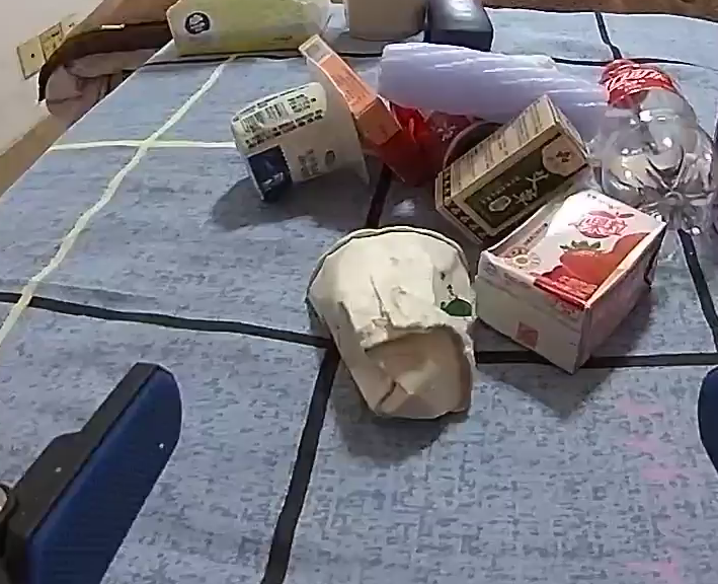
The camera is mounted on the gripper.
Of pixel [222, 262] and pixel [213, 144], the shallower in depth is pixel [222, 262].
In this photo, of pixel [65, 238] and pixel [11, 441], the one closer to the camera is pixel [11, 441].
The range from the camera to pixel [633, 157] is 27 centimetres.
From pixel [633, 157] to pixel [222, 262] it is 20 centimetres.
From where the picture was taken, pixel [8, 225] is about 34 centimetres away.
